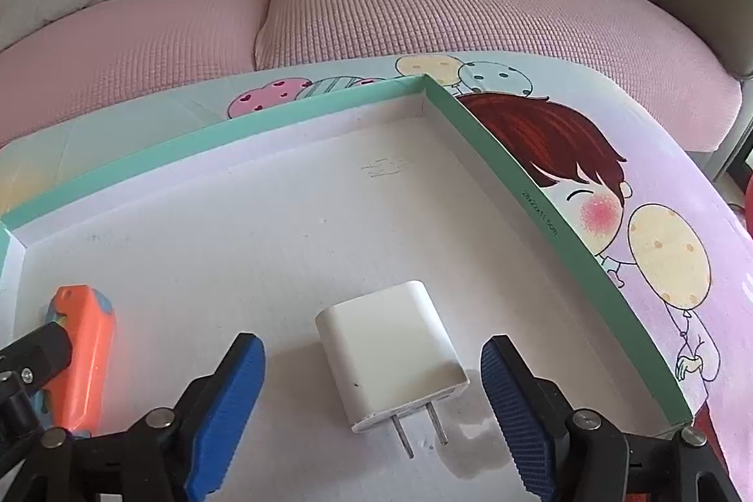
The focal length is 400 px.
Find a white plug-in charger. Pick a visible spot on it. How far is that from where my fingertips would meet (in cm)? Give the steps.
Where the fingertips would meet: at (372, 345), depth ≈ 12.9 cm
White plug-in charger: at (393, 353), depth ≈ 12.5 cm
Ahead = object depth − fingertip depth = 12.5 − 12.9 = -0.4 cm
Right of the fingertips ≈ 0.7 cm
Down from the fingertips ≈ 0.2 cm
Distance = √(ahead² + right² + down²) = √((-0.4)² + 0.7² + 0.2²) = 0.8 cm
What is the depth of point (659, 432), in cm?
11.2
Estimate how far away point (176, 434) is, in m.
0.068
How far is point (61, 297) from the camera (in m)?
0.143
